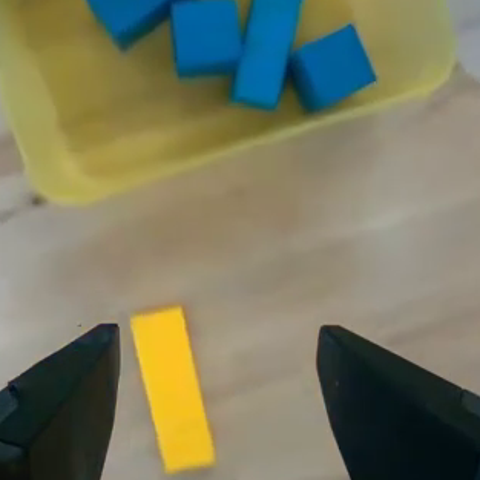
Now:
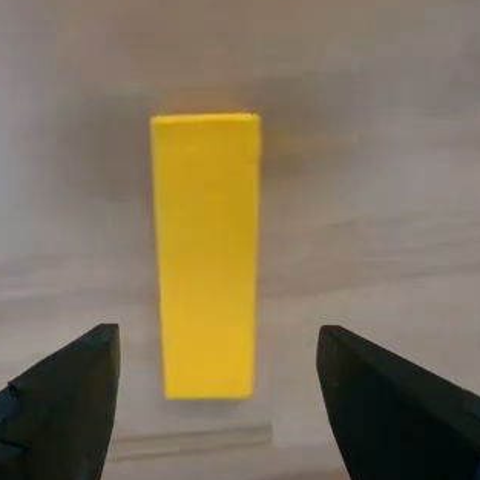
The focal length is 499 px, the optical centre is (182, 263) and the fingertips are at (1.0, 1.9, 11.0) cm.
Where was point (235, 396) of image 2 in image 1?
[205, 463]
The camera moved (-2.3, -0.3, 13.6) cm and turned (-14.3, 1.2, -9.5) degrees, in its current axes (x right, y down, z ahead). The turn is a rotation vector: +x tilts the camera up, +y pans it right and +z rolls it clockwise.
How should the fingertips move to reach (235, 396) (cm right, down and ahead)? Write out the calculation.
In image 1: (205, 463)
Lens distortion: small
Corrected for the turn = (205, 463) rotated by (14.3, -1.2, 9.5) degrees = (172, 330)
Shift in y = 330 - 396 = -66 px
Pixels from centre = 330 - 263 = 67 px
Depth = (focal length * move down - pixels from centre * move ahead) / shift = (499 * (-0.3) - 67 * 13.6) / (-66) = (-149.7 - 911.2) / (-66) = -1060.9 / (-66) = 16.1 cm
Right of the camera = (x - centre x) * depth / focal length = (235 - 182) * 16.1 / 499 = 1.7 cm
Down from the camera = (y - centre y) * depth / focal length = (396 - 263) * 16.1 / 499 = 4.3 cm
From the fingertips = (right, down, depth) - fingertips = (1.7, 4.3, 16.1) - (1.0, 1.9, 11.0) = (0.7, 2.4, 5.1) cm
Would the fingertips close on that exact spot? no
